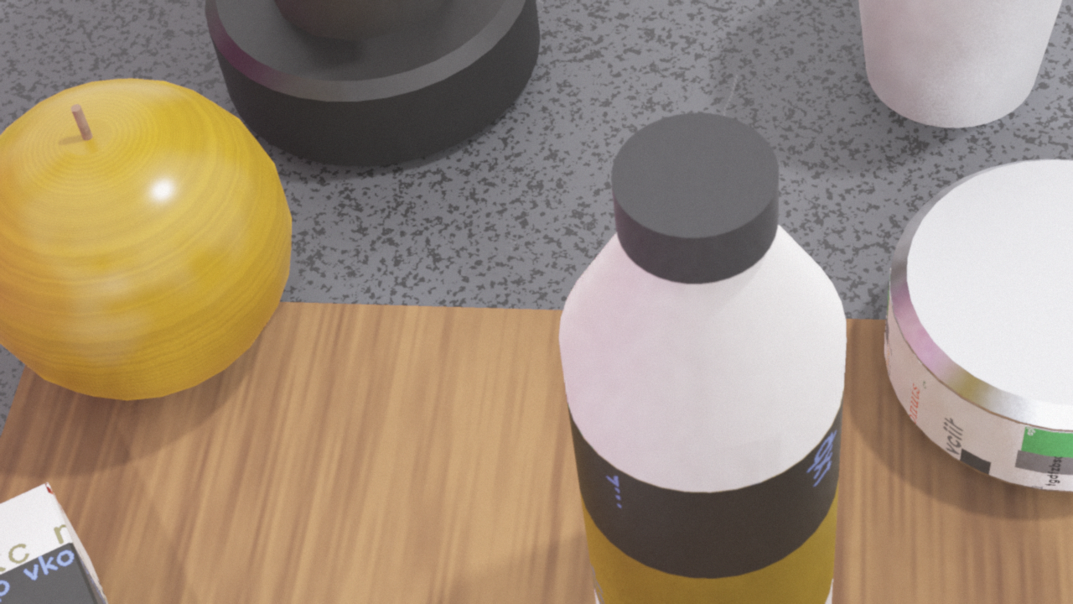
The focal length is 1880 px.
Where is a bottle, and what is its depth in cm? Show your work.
Pixel: (705, 381)
Edge pixels: (562, 358), (844, 358)
Size in pixels = 844 - 562 = 282 px
Physical size ≈ 5.5 cm
Distance = focal length * physical size / size in pixels = 1880 * 5.5 / 282 = 36.7 cm
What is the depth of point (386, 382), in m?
0.50
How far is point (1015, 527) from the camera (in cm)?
45.8
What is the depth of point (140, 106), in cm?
46.9
